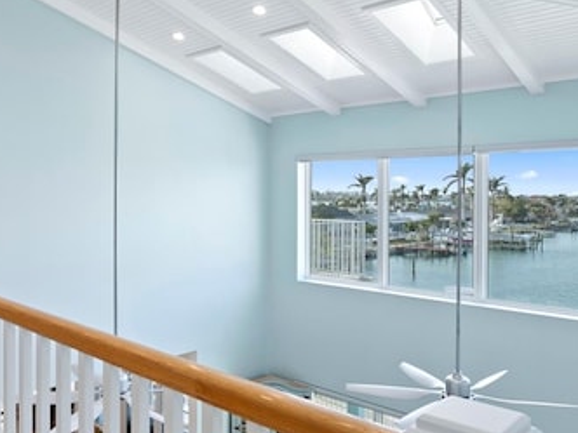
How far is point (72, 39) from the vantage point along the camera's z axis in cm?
602

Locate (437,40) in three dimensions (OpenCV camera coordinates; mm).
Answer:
(1440, -1733, 5868)

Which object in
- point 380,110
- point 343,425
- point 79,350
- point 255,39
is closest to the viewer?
point 343,425

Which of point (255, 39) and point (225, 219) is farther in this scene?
point (225, 219)

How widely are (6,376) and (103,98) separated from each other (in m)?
5.15

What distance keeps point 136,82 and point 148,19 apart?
97 centimetres

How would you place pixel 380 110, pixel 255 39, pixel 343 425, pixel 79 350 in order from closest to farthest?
1. pixel 343 425
2. pixel 79 350
3. pixel 255 39
4. pixel 380 110

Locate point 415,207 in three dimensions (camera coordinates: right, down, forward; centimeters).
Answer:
(151, -12, 735)

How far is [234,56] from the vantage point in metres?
6.38

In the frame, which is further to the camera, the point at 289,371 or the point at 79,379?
the point at 289,371

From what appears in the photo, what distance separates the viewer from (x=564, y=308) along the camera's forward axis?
635 centimetres

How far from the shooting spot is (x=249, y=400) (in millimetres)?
1043

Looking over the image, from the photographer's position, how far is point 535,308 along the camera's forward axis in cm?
649

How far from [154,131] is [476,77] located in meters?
3.68

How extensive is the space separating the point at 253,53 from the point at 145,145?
5.69 feet

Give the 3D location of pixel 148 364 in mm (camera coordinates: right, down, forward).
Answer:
(-297, 311, 1217)

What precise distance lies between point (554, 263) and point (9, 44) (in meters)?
5.99

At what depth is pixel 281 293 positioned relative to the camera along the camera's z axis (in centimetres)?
846

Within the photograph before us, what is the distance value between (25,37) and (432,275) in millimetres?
5280

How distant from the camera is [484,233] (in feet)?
22.4

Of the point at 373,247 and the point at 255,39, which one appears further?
the point at 373,247

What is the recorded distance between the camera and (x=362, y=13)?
5.22 m

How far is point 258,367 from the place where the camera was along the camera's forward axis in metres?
8.42
